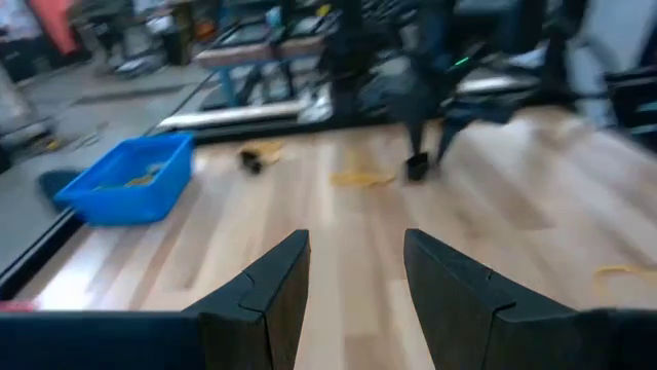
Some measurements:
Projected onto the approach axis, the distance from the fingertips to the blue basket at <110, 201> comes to 25.4cm.
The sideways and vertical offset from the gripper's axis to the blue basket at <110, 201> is 26.5cm left and 8.9cm down.
